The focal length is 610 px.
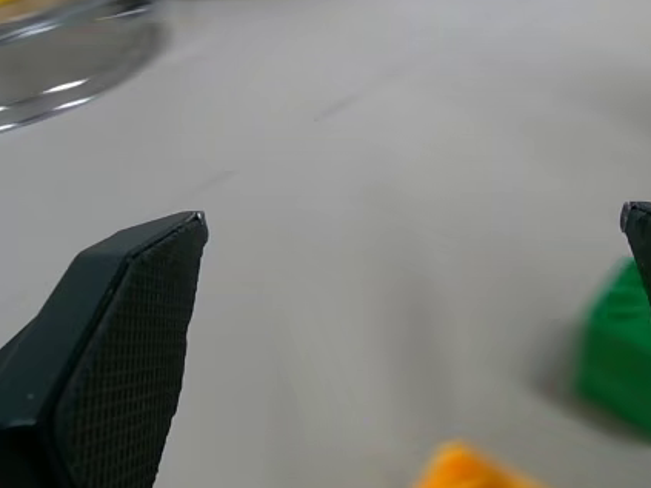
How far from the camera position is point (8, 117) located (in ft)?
1.371

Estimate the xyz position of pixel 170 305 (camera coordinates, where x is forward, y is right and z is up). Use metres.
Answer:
(0.086, -0.021, -0.008)

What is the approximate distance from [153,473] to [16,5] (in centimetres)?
43.8

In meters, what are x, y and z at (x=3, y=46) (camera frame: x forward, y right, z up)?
(0.401, -0.212, 0.130)

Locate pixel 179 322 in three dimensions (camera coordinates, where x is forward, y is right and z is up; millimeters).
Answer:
(90, -21, -11)

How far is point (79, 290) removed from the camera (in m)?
0.072

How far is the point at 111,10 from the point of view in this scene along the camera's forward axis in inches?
17.24

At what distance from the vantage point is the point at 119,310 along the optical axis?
70 mm

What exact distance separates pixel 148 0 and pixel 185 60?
6.5cm

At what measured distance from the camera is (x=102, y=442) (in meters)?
0.066

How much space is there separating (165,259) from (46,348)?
0.076ft

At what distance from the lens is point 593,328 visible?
0.564 ft

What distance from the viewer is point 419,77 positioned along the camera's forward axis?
1.211ft

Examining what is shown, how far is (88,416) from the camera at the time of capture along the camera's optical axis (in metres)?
0.064

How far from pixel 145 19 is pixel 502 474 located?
43.8 centimetres

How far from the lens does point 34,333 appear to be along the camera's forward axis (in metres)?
0.067
